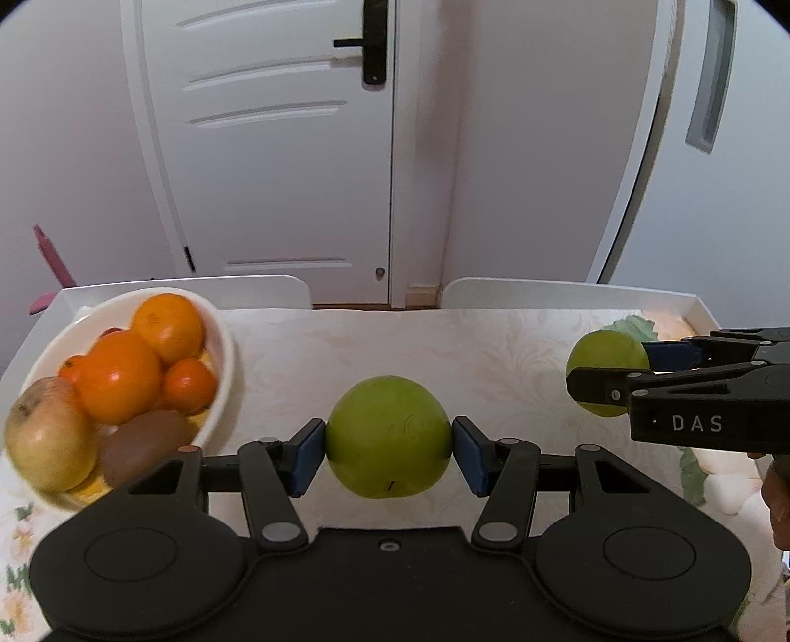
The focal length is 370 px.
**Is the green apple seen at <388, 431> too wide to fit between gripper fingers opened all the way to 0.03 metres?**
Yes

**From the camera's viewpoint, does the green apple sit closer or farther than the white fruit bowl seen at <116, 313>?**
Closer

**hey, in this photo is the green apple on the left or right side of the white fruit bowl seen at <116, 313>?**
Right

